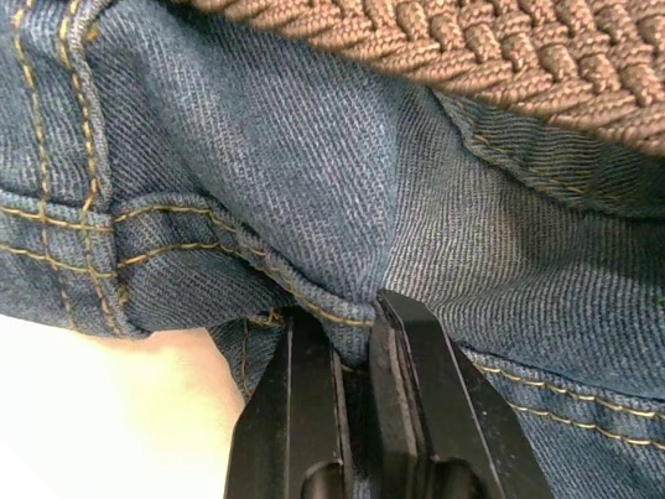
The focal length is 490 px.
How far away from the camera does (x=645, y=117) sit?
0.201ft

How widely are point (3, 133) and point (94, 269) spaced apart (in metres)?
0.03

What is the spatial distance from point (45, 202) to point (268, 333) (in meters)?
0.04

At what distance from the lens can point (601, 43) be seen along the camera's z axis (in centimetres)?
6.4

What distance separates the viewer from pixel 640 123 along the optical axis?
61mm

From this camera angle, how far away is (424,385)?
0.07 metres

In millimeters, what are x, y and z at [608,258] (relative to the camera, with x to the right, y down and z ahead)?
(51, 2, 91)

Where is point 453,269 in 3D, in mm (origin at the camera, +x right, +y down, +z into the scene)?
(26, 4, 104)

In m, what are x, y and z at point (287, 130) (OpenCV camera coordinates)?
(-0.007, -0.018, 0.073)

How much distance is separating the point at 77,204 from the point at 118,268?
0.01 m

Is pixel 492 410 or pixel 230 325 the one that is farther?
pixel 230 325

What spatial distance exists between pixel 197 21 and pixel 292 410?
0.06 m

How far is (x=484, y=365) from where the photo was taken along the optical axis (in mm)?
94

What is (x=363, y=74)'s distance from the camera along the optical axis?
0.08 meters

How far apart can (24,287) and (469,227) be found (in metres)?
0.09

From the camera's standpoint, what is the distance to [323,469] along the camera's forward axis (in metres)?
0.06

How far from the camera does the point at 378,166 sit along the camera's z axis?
7.7cm

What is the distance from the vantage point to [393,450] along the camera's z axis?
0.196ft

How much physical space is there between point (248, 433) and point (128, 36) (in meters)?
0.06

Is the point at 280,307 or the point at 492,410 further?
the point at 280,307
